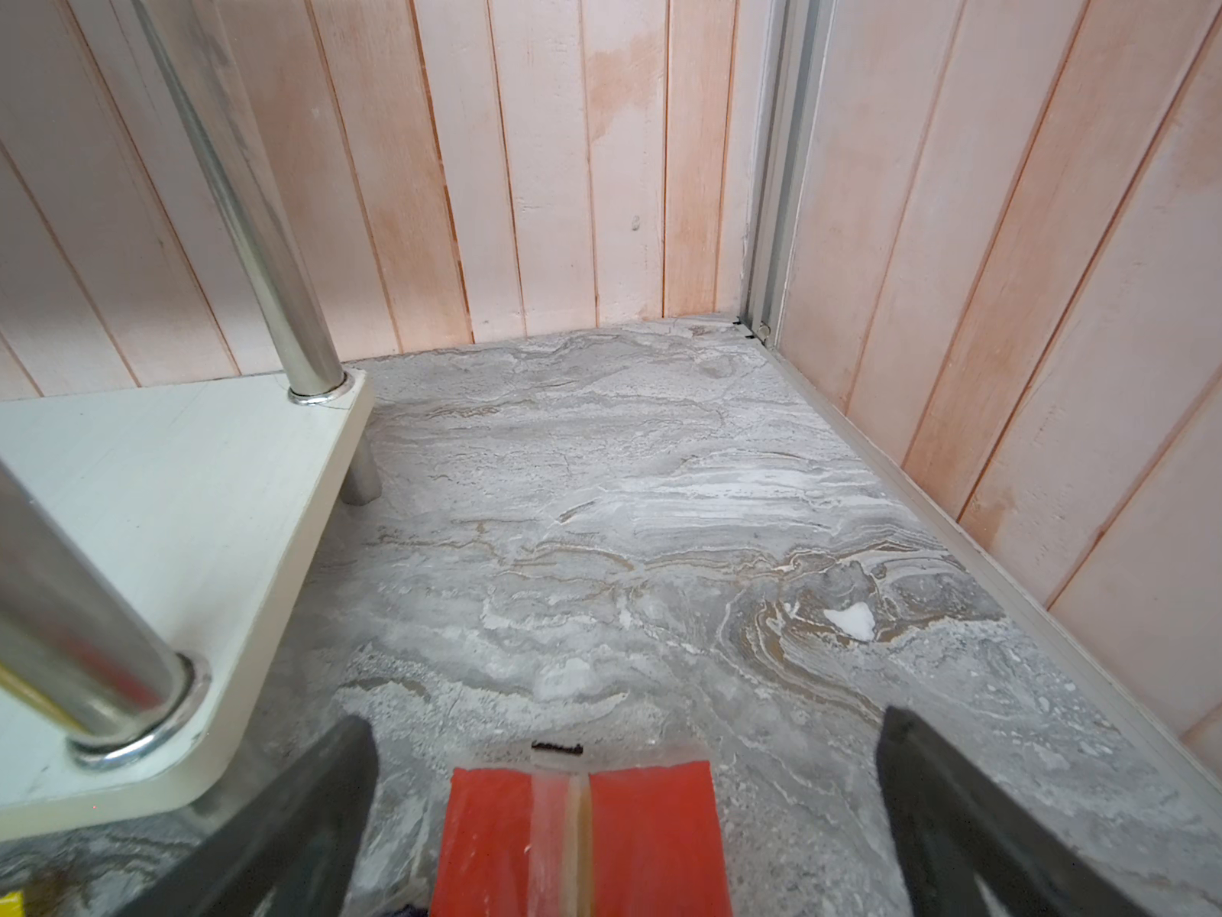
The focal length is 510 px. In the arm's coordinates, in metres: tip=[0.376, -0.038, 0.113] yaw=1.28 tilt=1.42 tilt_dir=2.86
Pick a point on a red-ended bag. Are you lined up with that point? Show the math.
Red-ended bag: at (582, 842)
Going straight down, the gripper lands at: (641, 908)
Error right in the image ≈ -0.017 m
Error up in the image ≈ 0.016 m
Image right, in the arm's axes = (cos(yaw), sin(yaw)) = (cos(1.28), sin(1.28)) = (0.287, 0.958)
Image up, in the arm's axes = (-sin(yaw), cos(yaw)) = (-0.958, 0.287)
Move = error right · image right + error up · image up = -0.017 · (0.287, 0.958) + 0.016 · (-0.958, 0.287) = (-0.020, -0.012) m
New position = tip + move = (0.376, -0.038) + (-0.020, -0.012) = (0.356, -0.050) m
Distance to move = √((-0.020)² + (-0.012)²) = 0.023 m
Lined up (within 0.02 m)? 0.023 ≥ 0.02, so no
